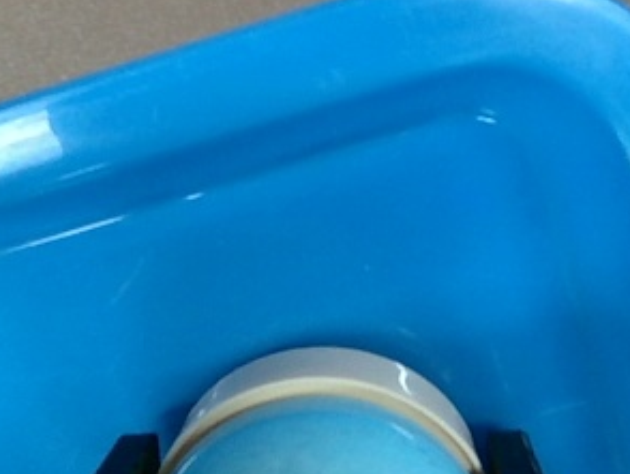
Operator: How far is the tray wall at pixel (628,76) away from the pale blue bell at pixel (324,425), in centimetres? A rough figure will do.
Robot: 7 centimetres
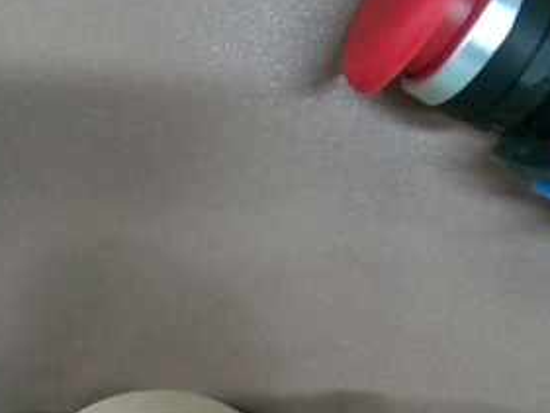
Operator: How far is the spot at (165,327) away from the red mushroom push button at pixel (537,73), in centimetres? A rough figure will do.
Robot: 9 centimetres
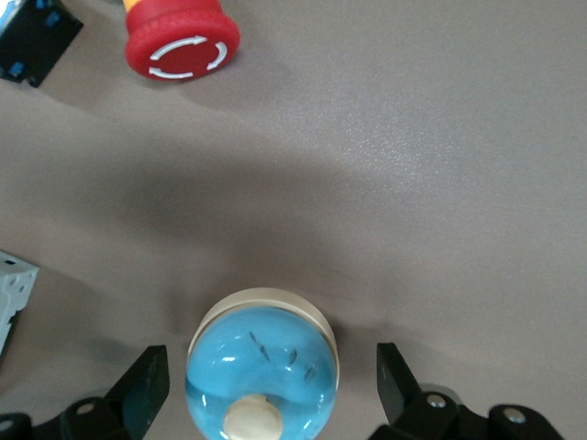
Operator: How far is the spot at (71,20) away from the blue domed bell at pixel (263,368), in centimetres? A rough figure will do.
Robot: 14 centimetres
